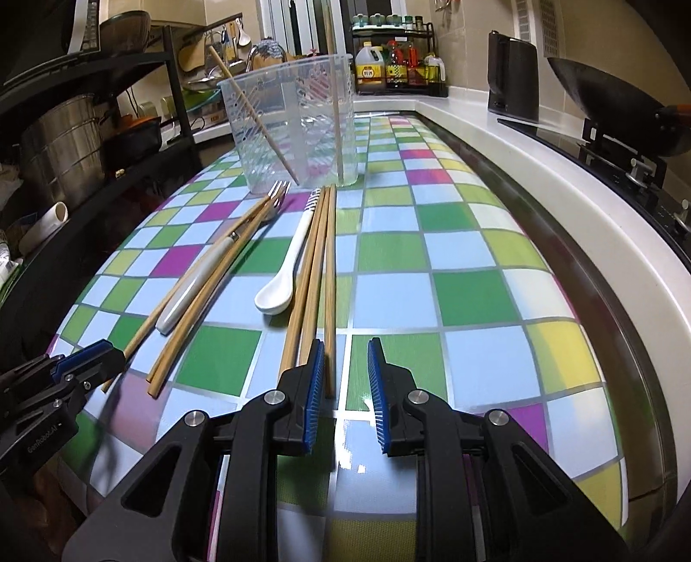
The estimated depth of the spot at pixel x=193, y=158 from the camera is 0.804 m.
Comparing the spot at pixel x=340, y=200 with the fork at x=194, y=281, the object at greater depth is the spot at pixel x=340, y=200.
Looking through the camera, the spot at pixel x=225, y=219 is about 0.270 m away.
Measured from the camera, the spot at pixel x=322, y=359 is 0.117 m away.
